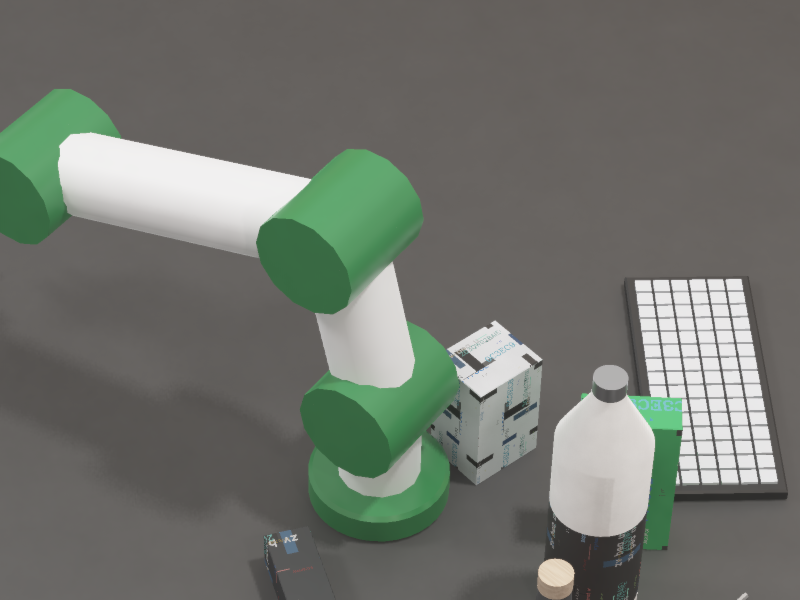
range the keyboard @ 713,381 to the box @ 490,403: 0.9ft.
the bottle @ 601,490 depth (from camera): 7.6ft.
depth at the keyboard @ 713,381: 8.8ft.
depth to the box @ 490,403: 8.3ft.
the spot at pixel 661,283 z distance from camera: 9.1ft.
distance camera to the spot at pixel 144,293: 9.2ft.
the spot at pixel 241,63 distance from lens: 10.0ft.
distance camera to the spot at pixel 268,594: 8.2ft.
